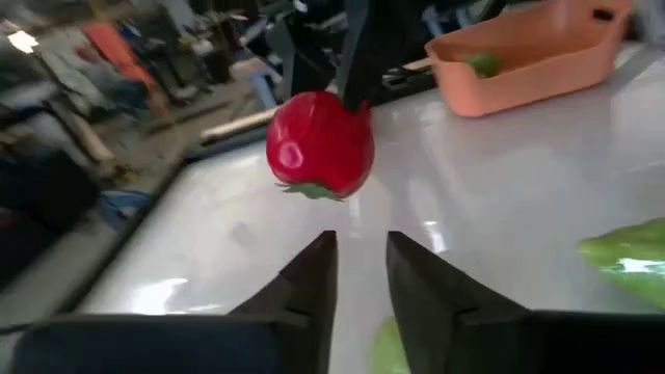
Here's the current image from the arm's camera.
(1) The surface at (74, 190) — depth? Tell me briefly.
Solution: 2.89 m from the camera.
(2) which of the surface at (340, 246) and the surface at (631, 48) does the camera see from farther away
Answer in a sentence.
Solution: The surface at (631, 48) sits farther back.
(3) Can you tell how far the surface at (95, 95) is from the camera? Tell me briefly.
Solution: Looks like 3.78 m.
(4) Tell me how far into the scene the surface at (104, 57) sits, measured from the camera. Answer in a sentence.
Solution: It's 3.91 m away.
(5) Checking: how far is the surface at (95, 205) from my camera right now? Tell me briefly.
Solution: Maybe 3.04 m.
(6) Please report the distance between the lens and the surface at (107, 25). Answer in a sentence.
Solution: The depth is 3.92 m.
